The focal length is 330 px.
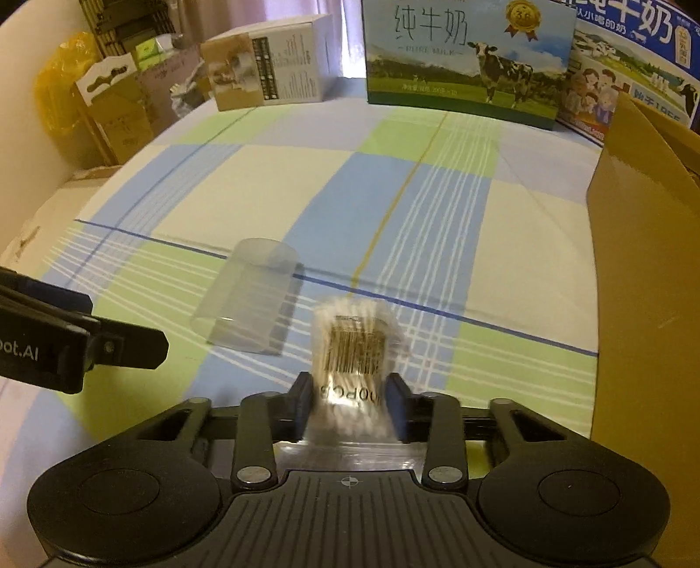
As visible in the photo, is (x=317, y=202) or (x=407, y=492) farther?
(x=317, y=202)

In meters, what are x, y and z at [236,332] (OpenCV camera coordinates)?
(-0.072, 0.019, 0.200)

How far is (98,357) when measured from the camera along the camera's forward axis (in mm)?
102

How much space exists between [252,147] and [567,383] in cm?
39.3

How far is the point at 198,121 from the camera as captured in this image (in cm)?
43.4

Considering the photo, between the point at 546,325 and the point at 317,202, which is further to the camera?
the point at 317,202

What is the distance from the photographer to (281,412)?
92 millimetres

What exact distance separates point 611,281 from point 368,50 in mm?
389

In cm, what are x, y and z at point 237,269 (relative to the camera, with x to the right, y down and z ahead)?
(-8.1, -2.5, 22.9)

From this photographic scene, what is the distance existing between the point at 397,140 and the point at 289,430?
336mm

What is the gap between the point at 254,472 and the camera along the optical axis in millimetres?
58

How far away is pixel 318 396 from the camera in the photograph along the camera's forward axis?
0.135 metres

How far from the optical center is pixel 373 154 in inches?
12.48

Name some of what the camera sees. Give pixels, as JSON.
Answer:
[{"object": "brown cardboard box", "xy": [648, 262]}]

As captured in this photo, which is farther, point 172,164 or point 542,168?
point 172,164

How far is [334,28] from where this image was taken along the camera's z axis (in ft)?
1.297

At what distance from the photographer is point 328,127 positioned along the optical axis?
0.365 meters

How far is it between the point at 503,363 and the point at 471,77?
1.212 ft
